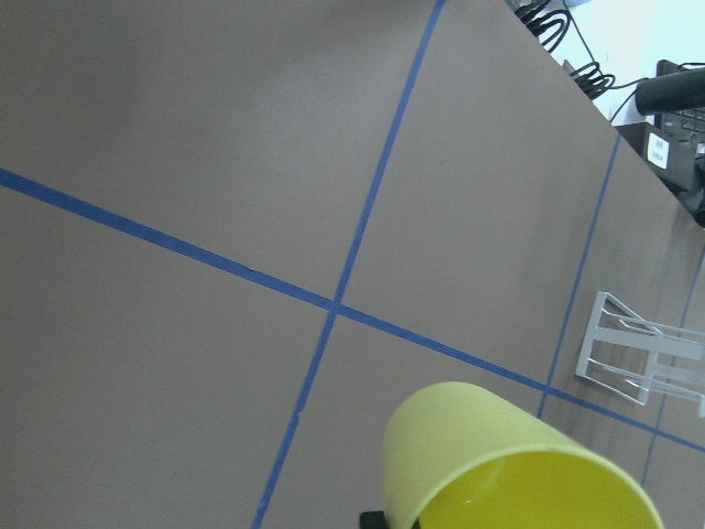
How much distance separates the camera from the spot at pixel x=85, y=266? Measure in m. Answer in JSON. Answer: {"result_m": 0.35}
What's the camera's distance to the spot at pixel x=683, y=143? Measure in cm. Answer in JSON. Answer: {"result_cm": 105}
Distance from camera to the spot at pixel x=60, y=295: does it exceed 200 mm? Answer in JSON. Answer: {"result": true}
